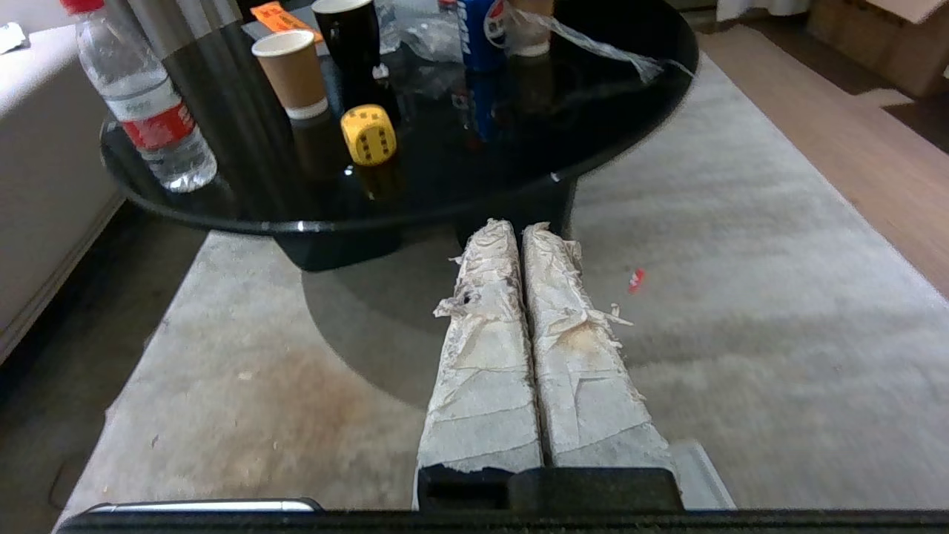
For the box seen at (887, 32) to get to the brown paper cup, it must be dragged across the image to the left.
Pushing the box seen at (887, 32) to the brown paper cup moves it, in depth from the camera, closer
